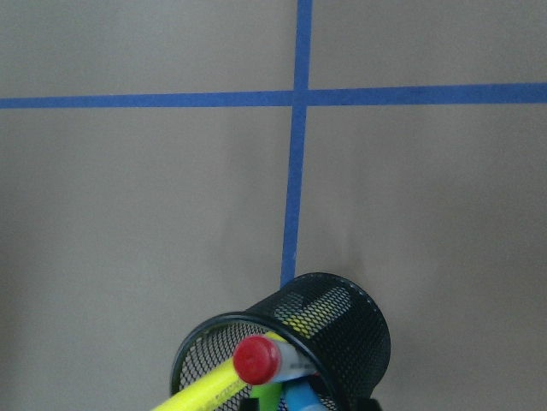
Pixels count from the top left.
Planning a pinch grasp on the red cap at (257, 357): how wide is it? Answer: Probably around 1.7cm.
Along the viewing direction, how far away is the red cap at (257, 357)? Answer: Its depth is about 13.5cm.
